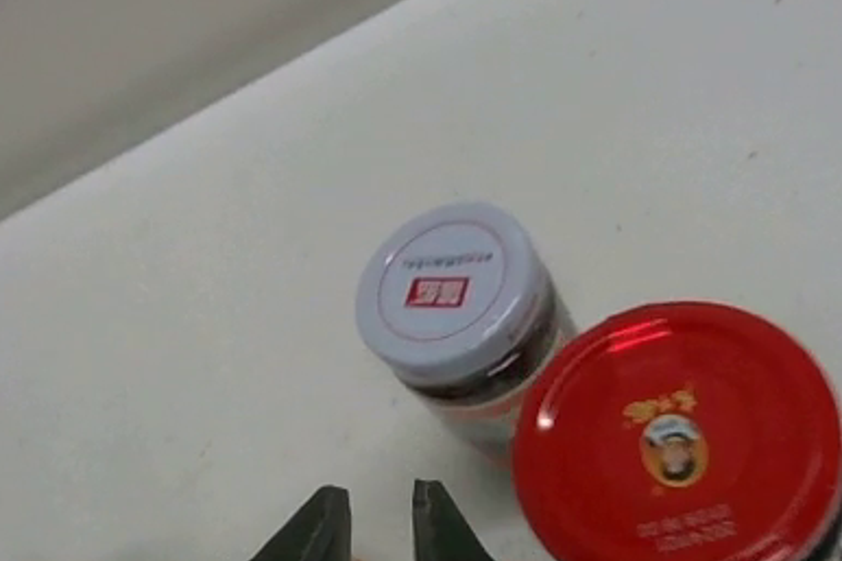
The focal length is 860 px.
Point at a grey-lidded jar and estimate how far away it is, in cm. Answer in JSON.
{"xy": [454, 297], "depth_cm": 26.6}
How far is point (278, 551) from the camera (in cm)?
10.9
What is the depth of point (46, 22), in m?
0.516
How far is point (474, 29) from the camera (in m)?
0.472
